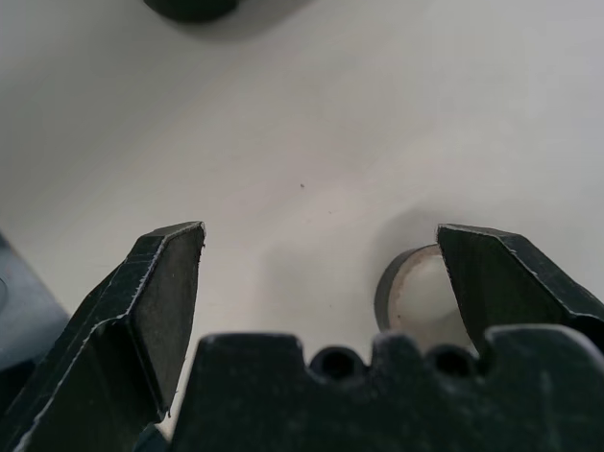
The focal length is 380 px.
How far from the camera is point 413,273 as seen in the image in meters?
0.143

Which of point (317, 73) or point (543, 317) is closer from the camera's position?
point (543, 317)

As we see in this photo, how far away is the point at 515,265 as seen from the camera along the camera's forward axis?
7.1 cm

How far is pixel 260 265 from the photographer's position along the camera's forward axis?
0.142 metres

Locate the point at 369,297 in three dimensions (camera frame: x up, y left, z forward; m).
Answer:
(-0.026, -0.025, 0.142)

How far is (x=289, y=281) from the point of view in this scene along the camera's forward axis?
14.2 centimetres

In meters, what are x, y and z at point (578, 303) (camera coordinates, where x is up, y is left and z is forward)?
(-0.012, -0.044, 0.061)

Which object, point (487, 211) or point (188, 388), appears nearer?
point (188, 388)

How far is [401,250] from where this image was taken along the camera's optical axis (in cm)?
14.6

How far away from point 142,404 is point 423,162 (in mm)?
131

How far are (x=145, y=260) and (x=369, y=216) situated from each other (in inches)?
3.83

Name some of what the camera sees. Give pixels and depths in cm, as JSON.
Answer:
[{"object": "roll", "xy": [406, 292], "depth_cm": 14.1}]

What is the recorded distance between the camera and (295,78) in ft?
0.515

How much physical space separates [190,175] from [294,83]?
5.7cm

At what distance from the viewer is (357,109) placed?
6.19 inches

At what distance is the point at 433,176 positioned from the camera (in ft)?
0.504

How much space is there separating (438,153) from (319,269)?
6.8 cm
